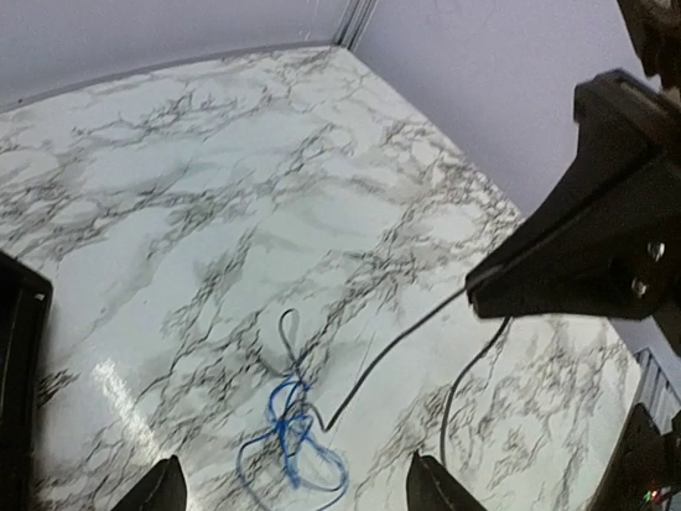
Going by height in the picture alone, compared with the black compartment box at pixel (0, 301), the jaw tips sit lower.
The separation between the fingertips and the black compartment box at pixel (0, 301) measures 10.7 inches.
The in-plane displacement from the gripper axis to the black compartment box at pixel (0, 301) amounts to 8.5 inches left and 1.8 inches down.
